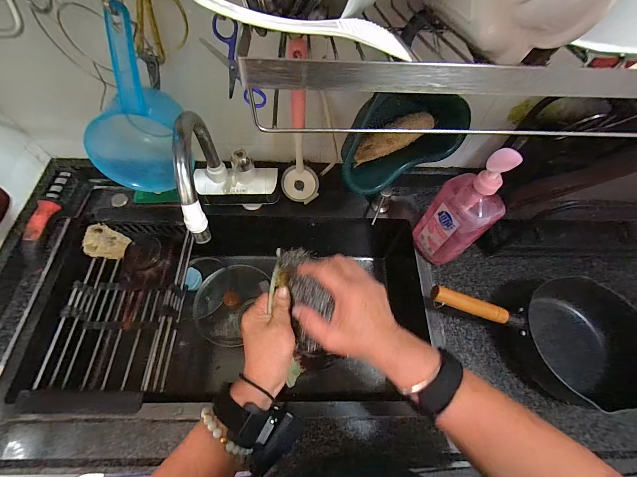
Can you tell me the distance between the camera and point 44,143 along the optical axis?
606mm

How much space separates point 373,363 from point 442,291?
0.226 metres

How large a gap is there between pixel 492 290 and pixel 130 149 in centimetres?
68.7

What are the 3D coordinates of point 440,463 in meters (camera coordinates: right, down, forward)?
(0.179, 0.330, 0.436)

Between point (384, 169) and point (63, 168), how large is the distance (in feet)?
2.160

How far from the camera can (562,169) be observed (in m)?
0.453

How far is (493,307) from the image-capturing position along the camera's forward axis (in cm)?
47.9

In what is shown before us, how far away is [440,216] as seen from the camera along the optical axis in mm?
518

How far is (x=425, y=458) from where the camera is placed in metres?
0.439

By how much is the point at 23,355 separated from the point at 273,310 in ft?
1.660

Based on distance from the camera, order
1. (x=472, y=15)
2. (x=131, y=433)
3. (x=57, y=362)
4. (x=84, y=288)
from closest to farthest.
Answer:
1. (x=472, y=15)
2. (x=131, y=433)
3. (x=57, y=362)
4. (x=84, y=288)

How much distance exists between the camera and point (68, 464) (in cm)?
44.1

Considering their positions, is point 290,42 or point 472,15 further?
point 290,42

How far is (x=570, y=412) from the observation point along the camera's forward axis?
47.7 cm

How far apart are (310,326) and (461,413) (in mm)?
162

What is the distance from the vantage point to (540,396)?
1.606 feet

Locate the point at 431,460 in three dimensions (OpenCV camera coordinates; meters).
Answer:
(0.167, 0.326, 0.438)

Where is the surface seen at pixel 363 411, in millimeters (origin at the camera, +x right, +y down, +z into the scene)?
(71, 277, 475)

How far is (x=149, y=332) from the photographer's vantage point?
24.08 inches

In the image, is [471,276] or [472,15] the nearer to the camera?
[472,15]

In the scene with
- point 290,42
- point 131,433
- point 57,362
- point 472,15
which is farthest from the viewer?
point 57,362

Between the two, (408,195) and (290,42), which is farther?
(408,195)

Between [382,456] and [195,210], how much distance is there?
0.452 meters
